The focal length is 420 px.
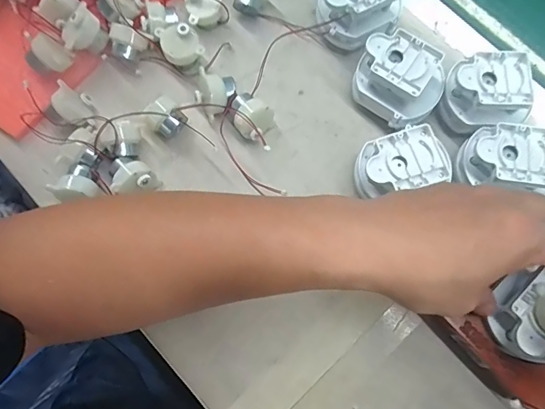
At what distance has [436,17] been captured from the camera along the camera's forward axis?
1.259 ft

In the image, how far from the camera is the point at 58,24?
1.174 feet

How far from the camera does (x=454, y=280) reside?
217mm

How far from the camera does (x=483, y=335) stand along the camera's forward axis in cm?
29.5

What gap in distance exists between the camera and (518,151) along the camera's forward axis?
1.000 feet

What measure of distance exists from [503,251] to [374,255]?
0.067 metres

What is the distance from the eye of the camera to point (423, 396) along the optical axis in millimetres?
314

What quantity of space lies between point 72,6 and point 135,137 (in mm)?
123

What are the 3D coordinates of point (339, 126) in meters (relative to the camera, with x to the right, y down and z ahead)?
(0.058, -0.067, 0.363)

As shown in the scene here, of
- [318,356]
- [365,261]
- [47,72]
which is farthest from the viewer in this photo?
[47,72]

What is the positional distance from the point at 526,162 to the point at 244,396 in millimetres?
265

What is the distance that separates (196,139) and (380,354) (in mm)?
224

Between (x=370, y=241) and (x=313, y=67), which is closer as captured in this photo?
(x=370, y=241)

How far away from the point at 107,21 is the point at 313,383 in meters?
0.343

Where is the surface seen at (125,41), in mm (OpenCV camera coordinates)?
(-124, -137, 355)

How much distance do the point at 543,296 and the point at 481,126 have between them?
138mm

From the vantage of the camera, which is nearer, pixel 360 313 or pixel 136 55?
pixel 360 313

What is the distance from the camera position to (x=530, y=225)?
0.224 metres

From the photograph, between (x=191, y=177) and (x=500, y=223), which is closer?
(x=500, y=223)

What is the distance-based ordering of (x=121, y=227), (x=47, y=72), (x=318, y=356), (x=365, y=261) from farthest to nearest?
(x=47, y=72) → (x=318, y=356) → (x=121, y=227) → (x=365, y=261)

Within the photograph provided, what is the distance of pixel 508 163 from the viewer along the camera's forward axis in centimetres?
30.1

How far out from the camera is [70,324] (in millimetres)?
253

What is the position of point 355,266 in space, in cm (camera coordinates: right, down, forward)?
(4.2, 3.1, 21.5)
